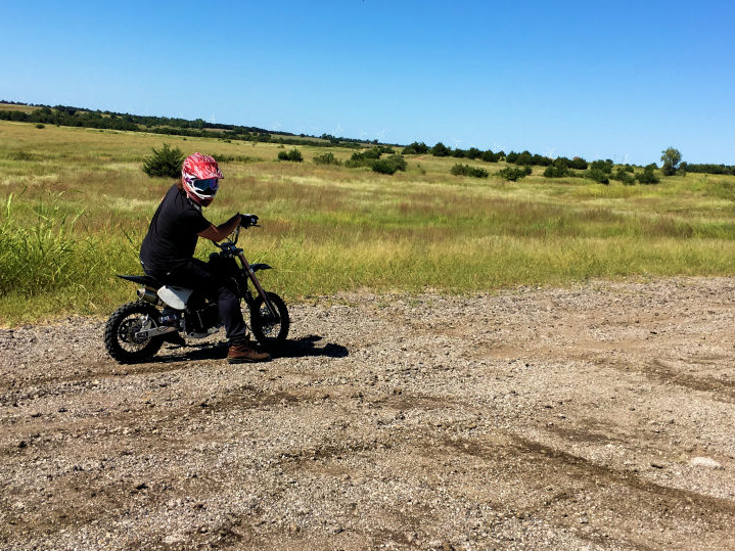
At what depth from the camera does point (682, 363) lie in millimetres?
6787

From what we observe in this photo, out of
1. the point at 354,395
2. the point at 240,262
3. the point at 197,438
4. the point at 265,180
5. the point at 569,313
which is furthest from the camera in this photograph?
the point at 265,180

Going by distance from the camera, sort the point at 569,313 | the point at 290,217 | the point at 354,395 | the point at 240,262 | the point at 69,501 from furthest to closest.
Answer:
the point at 290,217, the point at 569,313, the point at 240,262, the point at 354,395, the point at 69,501

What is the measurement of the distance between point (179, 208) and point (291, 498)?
3.04 m

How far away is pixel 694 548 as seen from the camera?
3402mm

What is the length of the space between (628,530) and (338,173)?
4545 cm

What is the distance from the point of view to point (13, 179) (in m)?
30.2

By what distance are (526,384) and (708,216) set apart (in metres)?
29.0

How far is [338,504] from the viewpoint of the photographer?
3.79m

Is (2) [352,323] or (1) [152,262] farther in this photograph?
(2) [352,323]

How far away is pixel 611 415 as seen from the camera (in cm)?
525

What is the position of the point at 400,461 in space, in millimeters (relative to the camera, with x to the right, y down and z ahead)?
(218, 1198, 4345)

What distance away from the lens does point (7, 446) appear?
4470 mm

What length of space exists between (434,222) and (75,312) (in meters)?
17.3

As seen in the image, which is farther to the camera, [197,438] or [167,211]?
[167,211]

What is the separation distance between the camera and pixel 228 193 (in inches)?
1182

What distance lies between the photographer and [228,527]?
3.53 m

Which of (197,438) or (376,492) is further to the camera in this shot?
(197,438)

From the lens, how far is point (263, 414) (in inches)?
201

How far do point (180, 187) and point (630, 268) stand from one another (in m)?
10.4

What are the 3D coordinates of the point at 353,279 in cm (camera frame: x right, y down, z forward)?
(-22, 6, 1090)

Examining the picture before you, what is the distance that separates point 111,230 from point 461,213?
16.5 meters

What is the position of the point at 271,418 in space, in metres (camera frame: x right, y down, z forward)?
(-0.70, 1.05, 5.03)
